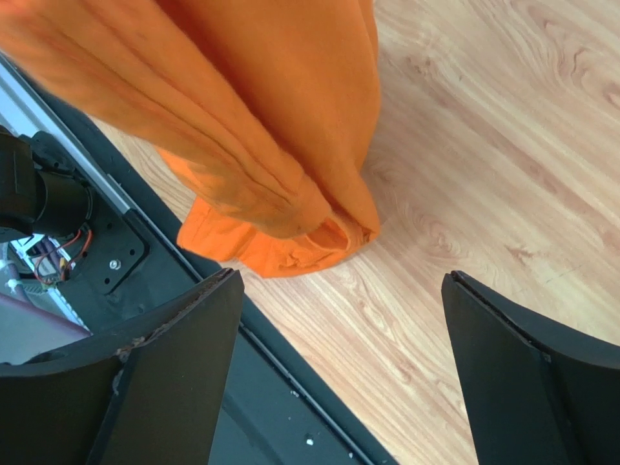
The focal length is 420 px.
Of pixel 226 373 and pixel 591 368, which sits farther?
pixel 226 373

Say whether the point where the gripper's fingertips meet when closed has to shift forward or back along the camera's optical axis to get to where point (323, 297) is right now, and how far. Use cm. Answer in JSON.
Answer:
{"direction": "forward", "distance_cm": 23.9}

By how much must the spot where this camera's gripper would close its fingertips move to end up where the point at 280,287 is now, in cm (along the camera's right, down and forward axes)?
(-3.8, 3.5, 25.1)

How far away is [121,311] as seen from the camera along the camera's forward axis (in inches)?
17.23

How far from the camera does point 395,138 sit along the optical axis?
385 mm

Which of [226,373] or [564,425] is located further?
[226,373]

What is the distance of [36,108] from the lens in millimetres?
503

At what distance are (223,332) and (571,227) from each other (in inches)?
12.70

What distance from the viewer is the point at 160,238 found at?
444mm

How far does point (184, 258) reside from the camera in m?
0.433

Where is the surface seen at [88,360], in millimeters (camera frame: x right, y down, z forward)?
(-38, 22, 75)

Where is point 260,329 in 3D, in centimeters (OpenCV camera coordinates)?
(-4.7, 9.3, 40.5)

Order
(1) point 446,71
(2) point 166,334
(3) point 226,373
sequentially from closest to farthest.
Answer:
(2) point 166,334
(3) point 226,373
(1) point 446,71

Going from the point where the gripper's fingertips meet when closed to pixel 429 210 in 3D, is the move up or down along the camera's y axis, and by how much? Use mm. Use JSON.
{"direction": "up", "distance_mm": 36}

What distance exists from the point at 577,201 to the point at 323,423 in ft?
0.968

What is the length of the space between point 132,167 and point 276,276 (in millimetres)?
212

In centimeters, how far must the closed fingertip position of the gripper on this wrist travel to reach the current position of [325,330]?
24.6

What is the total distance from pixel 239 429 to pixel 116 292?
187mm

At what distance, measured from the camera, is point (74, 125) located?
1.607ft

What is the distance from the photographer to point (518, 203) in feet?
1.145

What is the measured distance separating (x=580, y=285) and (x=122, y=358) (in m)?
0.361

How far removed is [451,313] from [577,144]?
296 mm

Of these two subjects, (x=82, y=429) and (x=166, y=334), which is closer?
(x=82, y=429)

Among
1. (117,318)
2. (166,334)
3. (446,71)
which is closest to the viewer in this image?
(166,334)

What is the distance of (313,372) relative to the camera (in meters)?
0.386

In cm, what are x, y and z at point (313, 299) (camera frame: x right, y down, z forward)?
(0.4, 6.2, 39.1)

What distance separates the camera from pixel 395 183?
0.380 meters
